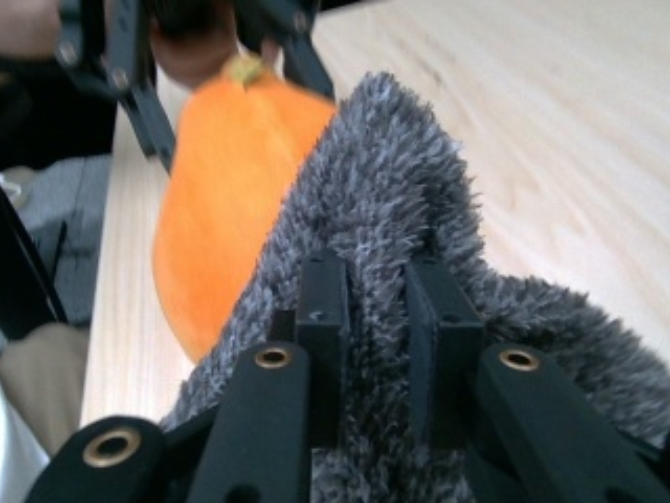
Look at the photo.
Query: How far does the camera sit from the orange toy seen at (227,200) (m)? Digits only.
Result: 0.136
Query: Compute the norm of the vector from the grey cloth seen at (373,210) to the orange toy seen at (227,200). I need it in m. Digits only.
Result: 0.058
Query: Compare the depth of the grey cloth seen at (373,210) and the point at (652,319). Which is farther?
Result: point at (652,319)
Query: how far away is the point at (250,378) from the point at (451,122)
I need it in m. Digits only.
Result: 0.292
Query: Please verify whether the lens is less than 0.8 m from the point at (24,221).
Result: no
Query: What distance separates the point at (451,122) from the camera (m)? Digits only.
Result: 0.318
